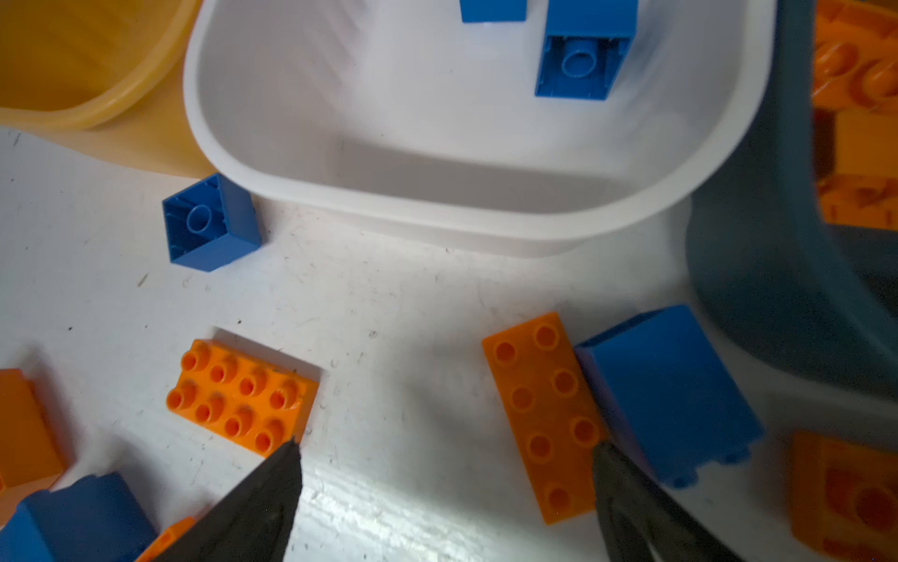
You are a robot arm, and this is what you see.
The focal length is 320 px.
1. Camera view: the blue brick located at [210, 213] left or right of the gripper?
left
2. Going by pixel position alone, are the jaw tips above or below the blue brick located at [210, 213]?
below
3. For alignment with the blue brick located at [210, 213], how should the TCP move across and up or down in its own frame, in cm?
left by 10.7, up by 4.6
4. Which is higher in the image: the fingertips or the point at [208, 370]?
the point at [208, 370]
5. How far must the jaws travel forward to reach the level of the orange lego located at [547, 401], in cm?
2.2
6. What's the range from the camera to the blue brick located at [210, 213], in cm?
14.4
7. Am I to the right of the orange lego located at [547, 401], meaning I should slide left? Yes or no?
no
